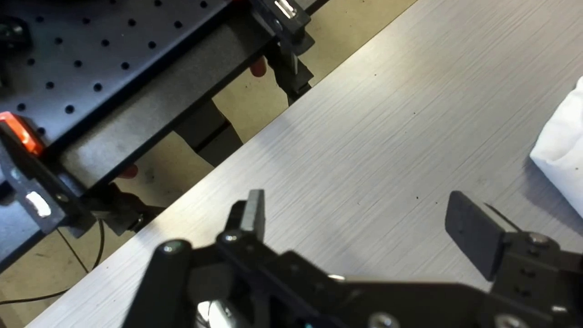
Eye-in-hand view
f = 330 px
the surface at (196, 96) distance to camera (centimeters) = 26.2
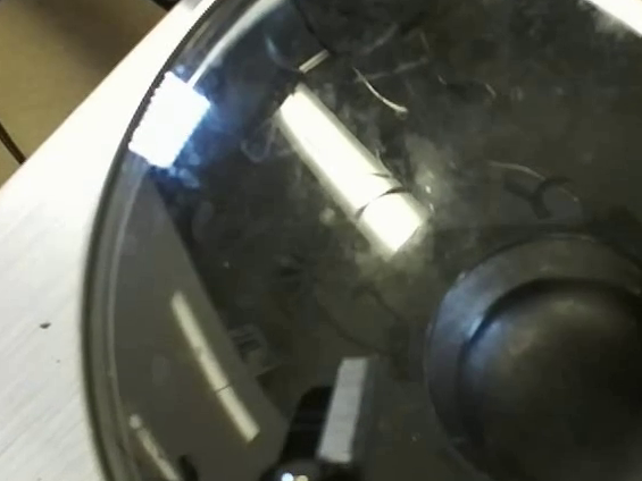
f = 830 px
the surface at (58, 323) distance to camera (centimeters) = 35.6
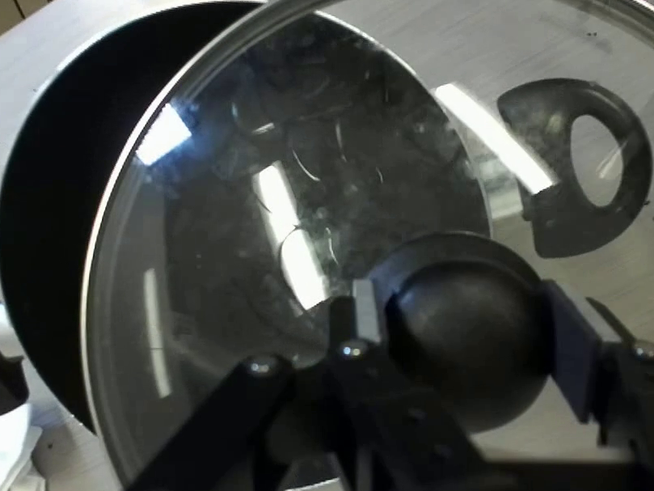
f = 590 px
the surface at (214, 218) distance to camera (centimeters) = 22.3
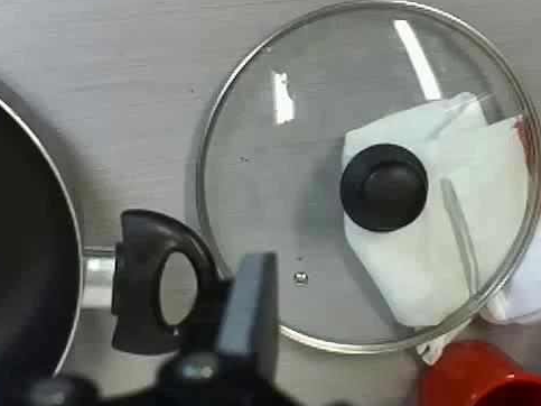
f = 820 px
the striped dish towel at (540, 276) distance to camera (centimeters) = 58.8
